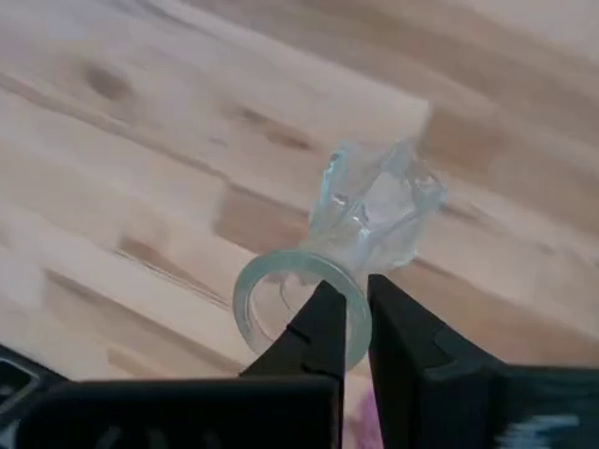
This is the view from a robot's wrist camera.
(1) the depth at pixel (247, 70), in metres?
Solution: 0.250 m
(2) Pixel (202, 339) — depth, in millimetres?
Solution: 312 mm
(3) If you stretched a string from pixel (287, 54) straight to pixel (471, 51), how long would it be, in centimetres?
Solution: 10.4 cm
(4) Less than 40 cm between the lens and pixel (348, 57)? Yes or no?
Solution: Yes
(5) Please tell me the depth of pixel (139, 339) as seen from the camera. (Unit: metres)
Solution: 0.328 m
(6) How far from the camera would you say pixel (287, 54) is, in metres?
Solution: 0.241 m
